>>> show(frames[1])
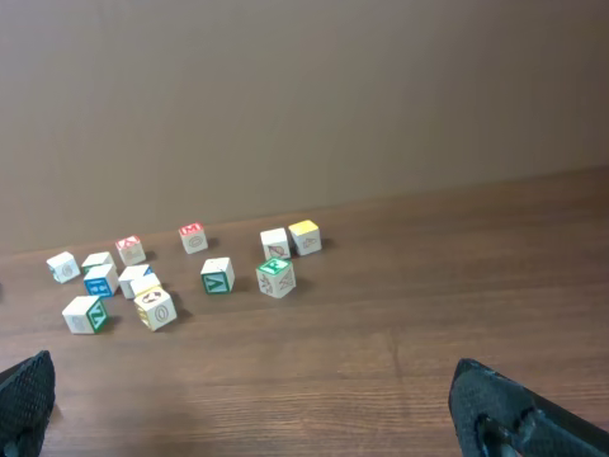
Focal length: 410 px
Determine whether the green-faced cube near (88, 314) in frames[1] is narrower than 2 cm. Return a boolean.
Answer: False
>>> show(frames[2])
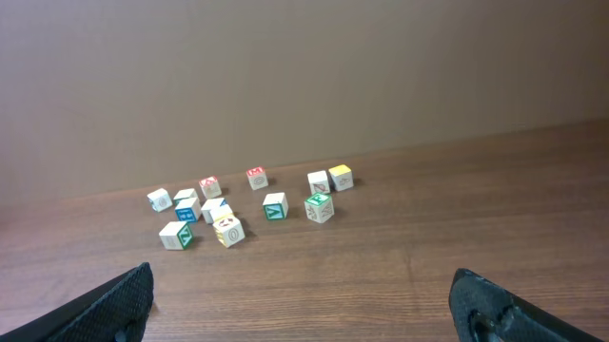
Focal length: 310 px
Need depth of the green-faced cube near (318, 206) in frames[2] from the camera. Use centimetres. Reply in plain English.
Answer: Estimated at 42.9 cm.
